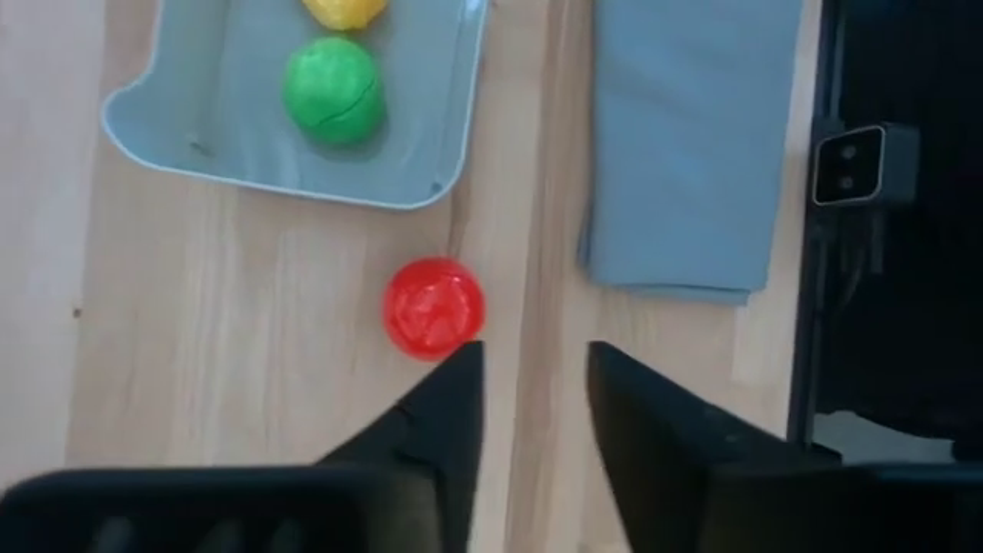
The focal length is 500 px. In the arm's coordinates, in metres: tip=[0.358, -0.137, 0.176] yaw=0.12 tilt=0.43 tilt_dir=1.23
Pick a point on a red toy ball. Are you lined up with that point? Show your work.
Red toy ball: at (433, 306)
Spot straight below the gripper: (461, 329)
Offset right in the image: about -0.014 m
Offset up in the image: about 0.012 m
Image right, in the arm's axes = (cos(yaw), sin(yaw)) = (cos(0.12), sin(0.12)) = (0.993, 0.120)
Image up, in the arm's axes = (-sin(yaw), cos(yaw)) = (-0.120, 0.993)
Move = offset right * image right + offset up * image up = -0.014 * (0.993, 0.120) + 0.012 * (-0.120, 0.993) = (-0.015, 0.010) m
Target = tip + move = (0.358, -0.137) + (-0.015, 0.010) = (0.343, -0.127) m
Distance to move = sqrt((-0.015)^2 + 0.010^2) = 0.018 m
Lined up (within 0.02 m)? 0.018 < 0.02, so yes
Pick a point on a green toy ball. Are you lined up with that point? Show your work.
Green toy ball: at (334, 91)
Spot straight below the gripper: (461, 329)
Offset right in the image: about -0.060 m
Offset up in the image: about 0.112 m
Image right, in the arm's axes = (cos(yaw), sin(yaw)) = (cos(0.12), sin(0.12)) = (0.993, 0.120)
Image up, in the arm's axes = (-sin(yaw), cos(yaw)) = (-0.120, 0.993)
Move = offset right * image right + offset up * image up = -0.060 * (0.993, 0.120) + 0.112 * (-0.120, 0.993) = (-0.073, 0.104) m
Target = tip + move = (0.358, -0.137) + (-0.073, 0.104) = (0.285, -0.033) m
Distance to move = sqrt((-0.073)^2 + 0.104^2) = 0.127 m
Lined up (within 0.02 m)? 0.127 >= 0.02, so no
